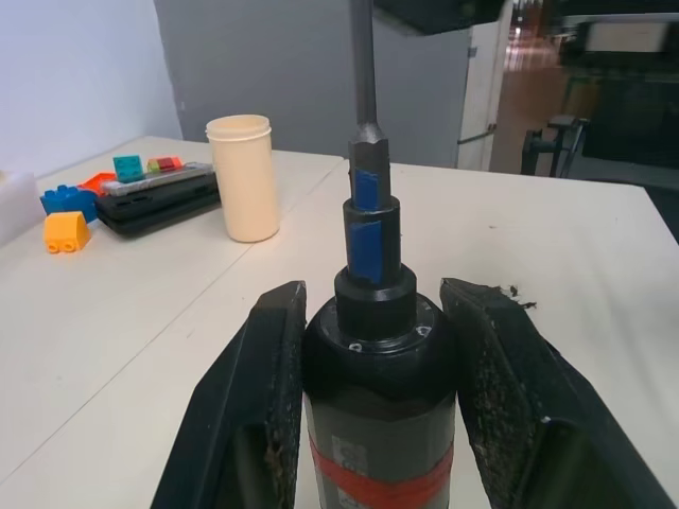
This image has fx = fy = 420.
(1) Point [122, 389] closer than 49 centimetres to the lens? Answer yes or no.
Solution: Yes
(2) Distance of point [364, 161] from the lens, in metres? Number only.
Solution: 0.073
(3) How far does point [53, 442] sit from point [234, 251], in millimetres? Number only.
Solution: 225
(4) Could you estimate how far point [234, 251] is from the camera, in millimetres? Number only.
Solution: 425
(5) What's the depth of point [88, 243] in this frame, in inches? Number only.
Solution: 17.5
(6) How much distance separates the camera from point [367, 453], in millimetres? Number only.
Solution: 83
